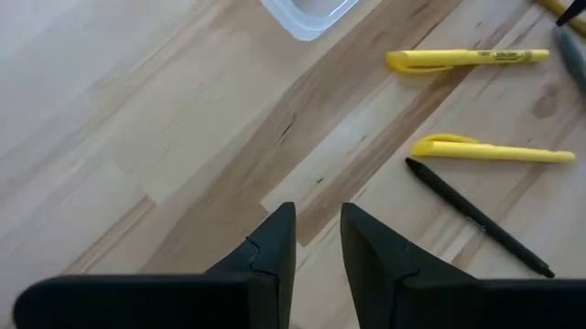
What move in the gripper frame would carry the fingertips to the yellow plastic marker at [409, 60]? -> Right: 7.5 cm, up: 5.5 cm, forward: 13.7 cm.
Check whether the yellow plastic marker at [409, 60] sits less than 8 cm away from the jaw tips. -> No.
